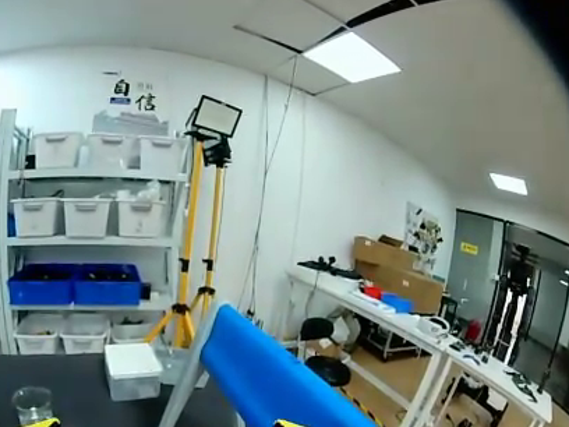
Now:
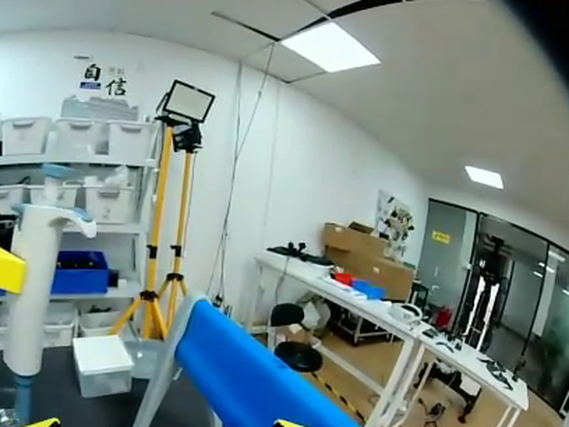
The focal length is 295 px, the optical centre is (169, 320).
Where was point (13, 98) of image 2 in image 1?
[45, 113]
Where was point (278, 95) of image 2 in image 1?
[304, 108]
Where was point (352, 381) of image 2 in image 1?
[379, 396]
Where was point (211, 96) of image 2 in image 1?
[238, 111]
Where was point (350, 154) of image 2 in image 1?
[378, 165]
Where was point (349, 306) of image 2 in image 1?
[378, 320]
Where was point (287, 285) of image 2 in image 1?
[318, 299]
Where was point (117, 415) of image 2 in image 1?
[144, 418]
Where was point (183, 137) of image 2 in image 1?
[213, 152]
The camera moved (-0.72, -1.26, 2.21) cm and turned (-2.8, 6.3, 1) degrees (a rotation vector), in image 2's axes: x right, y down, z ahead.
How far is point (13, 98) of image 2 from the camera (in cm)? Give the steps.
Same point in image 1: (45, 113)
Lens distortion: too large to triangulate
Estimated depth ≈ 150.3 cm
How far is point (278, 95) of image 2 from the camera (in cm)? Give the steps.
Same point in image 1: (304, 108)
Lens distortion: too large to triangulate
Estimated depth ≈ 212.7 cm
